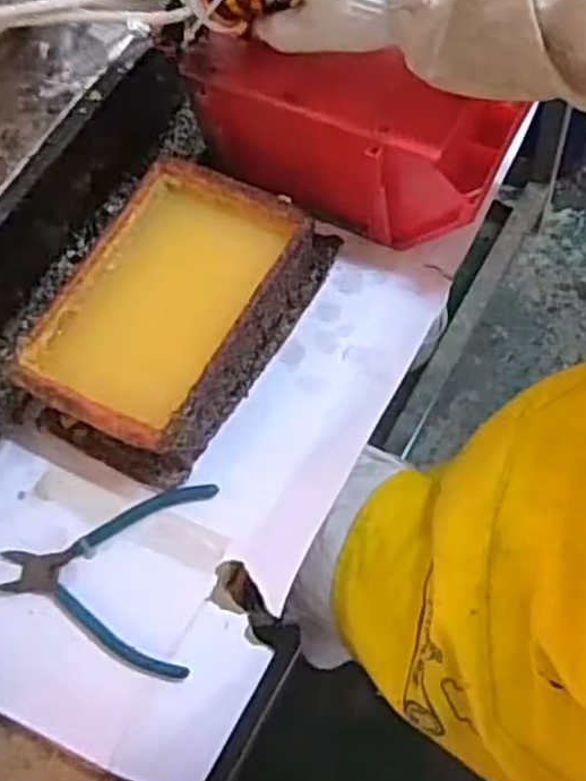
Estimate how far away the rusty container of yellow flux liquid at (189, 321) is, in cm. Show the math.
Edges: (266, 191), (78, 447)
True size ≈ 22.9 cm
Size in the image = √((266 − 78)² + (447 − 191)²) = 318 px
Focal length ≈ 790 px
Distance = focal length × true size ÷ size in the image = 790 × 22.9 ÷ 318 = 56.9 cm
